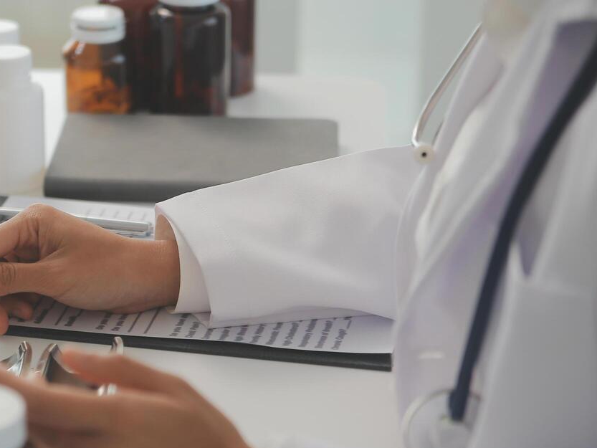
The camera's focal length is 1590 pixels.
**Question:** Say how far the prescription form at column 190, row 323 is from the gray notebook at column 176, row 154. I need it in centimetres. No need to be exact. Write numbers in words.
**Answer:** Twenty-four centimetres

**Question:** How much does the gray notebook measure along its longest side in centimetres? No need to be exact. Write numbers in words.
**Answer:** Twenty-one centimetres

